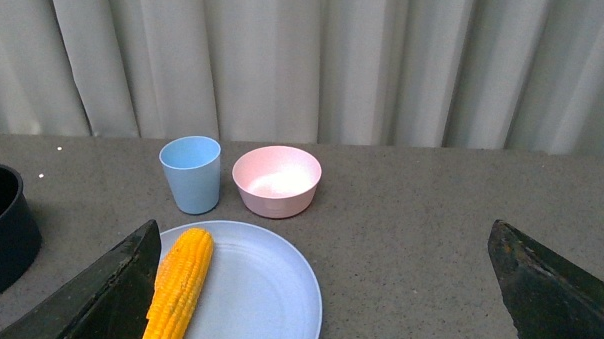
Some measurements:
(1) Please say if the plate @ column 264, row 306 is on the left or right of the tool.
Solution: Left.
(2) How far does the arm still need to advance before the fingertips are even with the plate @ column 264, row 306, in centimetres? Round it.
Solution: Looks like 19 centimetres.
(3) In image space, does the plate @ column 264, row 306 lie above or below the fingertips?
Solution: In the picture, the plate @ column 264, row 306 is below the fingertips.
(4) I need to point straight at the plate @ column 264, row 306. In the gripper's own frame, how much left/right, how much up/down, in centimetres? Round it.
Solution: Go 3 centimetres to the left and 28 centimetres down.
